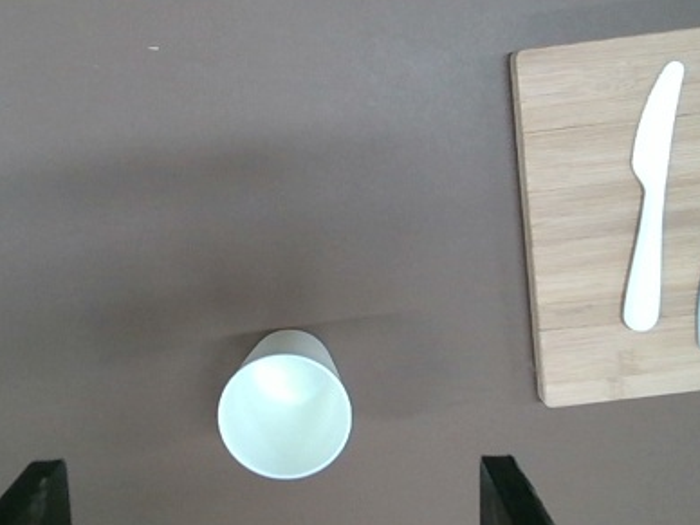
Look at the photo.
Estimate the distance between the fingertips and the cup @ 285,408. Roughly is fine.
The fingertips are 32 cm from the cup @ 285,408.
